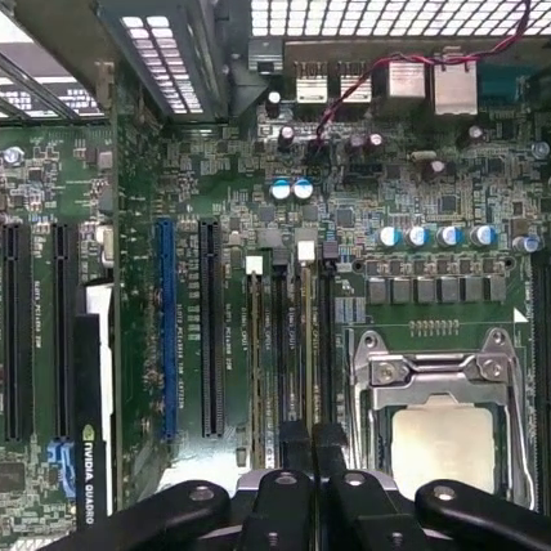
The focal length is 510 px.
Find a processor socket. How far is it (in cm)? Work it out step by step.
Position in the image: (439, 437)
Endpoints: (350, 420), (524, 418)
Size in pixels = sqrt((524 - 350)**2 + (420 - 418)**2) = 174 px
True size ~ 7.4 cm
Depth = focal length * true size / size in pixels = 510 * 7.4 / 174 = 21.7 cm
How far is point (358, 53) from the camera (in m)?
0.198
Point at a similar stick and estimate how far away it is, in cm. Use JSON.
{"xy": [258, 371], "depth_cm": 21.7}
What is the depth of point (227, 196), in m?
0.221
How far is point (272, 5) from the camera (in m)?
0.161
